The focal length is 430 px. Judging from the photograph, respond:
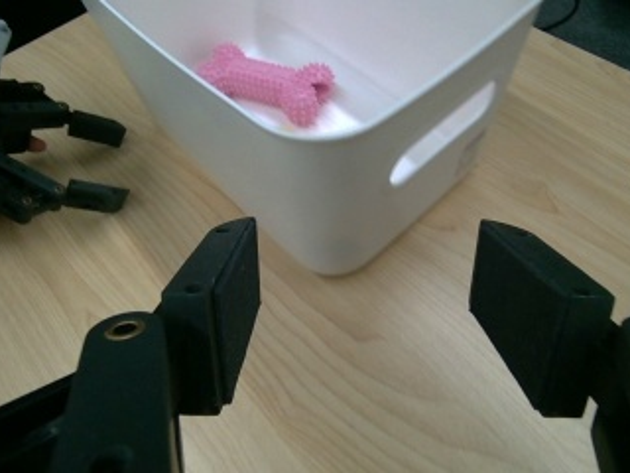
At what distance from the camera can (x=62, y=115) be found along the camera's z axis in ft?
1.101

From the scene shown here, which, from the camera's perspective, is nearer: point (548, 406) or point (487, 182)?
point (548, 406)

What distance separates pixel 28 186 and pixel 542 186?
1.194 feet

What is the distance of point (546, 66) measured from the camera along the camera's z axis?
0.380 metres

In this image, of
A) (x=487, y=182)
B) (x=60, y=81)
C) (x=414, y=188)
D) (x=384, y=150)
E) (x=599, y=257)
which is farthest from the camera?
(x=60, y=81)

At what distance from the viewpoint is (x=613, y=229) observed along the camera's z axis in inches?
11.63

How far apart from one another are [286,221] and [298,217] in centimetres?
2.0

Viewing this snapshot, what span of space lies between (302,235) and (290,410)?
0.106 meters

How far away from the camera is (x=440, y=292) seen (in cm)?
28.3

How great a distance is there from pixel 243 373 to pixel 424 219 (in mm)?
164

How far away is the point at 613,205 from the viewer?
30.5cm

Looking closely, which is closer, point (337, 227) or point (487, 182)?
point (337, 227)

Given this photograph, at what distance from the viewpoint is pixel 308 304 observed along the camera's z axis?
11.31 inches

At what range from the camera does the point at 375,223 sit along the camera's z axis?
0.242 metres

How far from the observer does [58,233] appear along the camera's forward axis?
1.095ft

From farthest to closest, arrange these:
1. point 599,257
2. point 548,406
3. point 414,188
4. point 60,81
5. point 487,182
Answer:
point 60,81 → point 487,182 → point 599,257 → point 414,188 → point 548,406

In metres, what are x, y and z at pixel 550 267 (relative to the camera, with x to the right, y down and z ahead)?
(0.044, 0.006, 0.078)

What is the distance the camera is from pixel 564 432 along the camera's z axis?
0.770 feet

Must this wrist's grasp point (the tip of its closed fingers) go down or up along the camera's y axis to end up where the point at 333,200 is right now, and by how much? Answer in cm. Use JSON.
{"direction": "up", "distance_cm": 2.3}

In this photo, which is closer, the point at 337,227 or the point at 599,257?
the point at 337,227

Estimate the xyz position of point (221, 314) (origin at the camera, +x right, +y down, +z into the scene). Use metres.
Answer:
(-0.016, 0.013, 0.075)

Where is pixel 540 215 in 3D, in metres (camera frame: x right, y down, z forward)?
(0.165, -0.015, 0.306)

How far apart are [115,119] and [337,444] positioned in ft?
1.083

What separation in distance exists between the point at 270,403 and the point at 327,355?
0.145ft

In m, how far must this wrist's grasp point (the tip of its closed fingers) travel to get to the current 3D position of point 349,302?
0.177

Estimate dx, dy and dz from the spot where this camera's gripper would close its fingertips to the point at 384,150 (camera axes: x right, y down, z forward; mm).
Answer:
(17, -43, 71)

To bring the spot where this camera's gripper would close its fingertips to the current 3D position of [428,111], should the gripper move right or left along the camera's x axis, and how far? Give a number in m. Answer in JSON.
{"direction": "right", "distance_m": 0.036}
